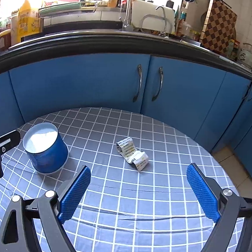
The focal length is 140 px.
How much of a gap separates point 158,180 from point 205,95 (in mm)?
440

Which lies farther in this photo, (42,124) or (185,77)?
(185,77)

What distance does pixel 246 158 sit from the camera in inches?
34.34

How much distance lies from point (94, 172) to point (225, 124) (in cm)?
89.6

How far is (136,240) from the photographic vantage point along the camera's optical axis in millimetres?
139

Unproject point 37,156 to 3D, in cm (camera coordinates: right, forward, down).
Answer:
(-14.1, 17.6, 4.7)

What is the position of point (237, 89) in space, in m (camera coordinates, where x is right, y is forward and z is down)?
(0.596, 0.528, -0.208)

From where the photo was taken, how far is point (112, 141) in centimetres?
27.6

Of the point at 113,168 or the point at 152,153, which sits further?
the point at 152,153

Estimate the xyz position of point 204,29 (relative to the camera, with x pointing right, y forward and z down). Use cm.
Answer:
(51.8, 63.7, -67.5)

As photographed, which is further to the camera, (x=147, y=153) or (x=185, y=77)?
(x=185, y=77)

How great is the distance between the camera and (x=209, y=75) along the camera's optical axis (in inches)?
16.47

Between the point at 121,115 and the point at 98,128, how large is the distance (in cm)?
7.1

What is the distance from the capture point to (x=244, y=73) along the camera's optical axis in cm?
46.8

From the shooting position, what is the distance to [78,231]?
14.0cm

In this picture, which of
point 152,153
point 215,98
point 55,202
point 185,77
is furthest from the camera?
point 215,98

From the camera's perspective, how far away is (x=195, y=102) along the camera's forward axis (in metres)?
0.49

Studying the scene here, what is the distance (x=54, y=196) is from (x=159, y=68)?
1.236ft

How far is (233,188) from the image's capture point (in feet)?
0.63

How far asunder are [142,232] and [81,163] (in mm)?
153

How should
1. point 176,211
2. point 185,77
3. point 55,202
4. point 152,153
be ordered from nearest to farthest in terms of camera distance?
point 55,202
point 176,211
point 152,153
point 185,77

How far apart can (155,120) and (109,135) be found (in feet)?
0.41

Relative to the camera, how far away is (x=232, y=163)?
37.80 inches
